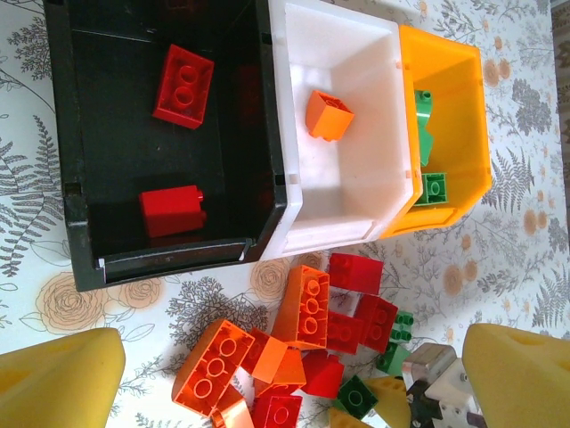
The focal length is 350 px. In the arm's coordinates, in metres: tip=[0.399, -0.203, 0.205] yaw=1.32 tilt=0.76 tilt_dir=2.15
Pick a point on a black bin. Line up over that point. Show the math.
Black bin: pixel (76, 223)
Where the gripper would land: (155, 281)
Error right in the picture ≈ -0.052 m
Error up in the picture ≈ 0.037 m
Picture right, in the arm's axes = (cos(yaw), sin(yaw)) = (cos(1.32), sin(1.32)) = (0.248, 0.969)
Picture up, in the arm's axes = (-sin(yaw), cos(yaw)) = (-0.969, 0.248)
Move = error right * picture right + error up * picture up = -0.052 * (0.248, 0.969) + 0.037 * (-0.969, 0.248) = (-0.049, -0.041) m
New position = tip + move = (0.399, -0.203) + (-0.049, -0.041) = (0.350, -0.244) m
Length of the move = sqrt((-0.049)^2 + (-0.041)^2) = 0.064 m
Lined up before moving (within 0.02 m)? 0.064 >= 0.02, so no
